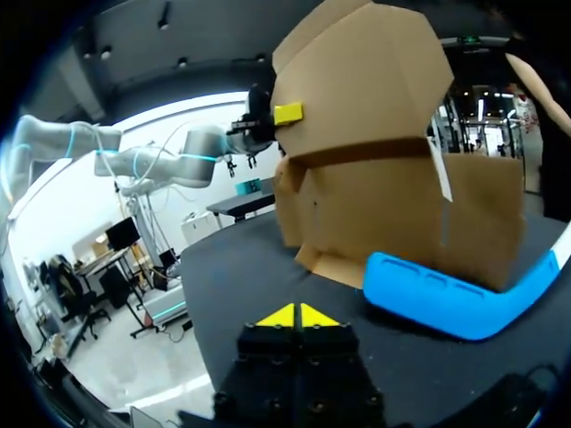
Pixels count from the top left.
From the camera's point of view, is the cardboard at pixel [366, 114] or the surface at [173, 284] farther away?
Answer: The surface at [173, 284].
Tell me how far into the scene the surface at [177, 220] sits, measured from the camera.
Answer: 2748 mm.
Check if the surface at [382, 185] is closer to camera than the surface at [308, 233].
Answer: Yes.
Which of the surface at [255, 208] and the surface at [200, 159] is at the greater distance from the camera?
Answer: The surface at [255, 208].
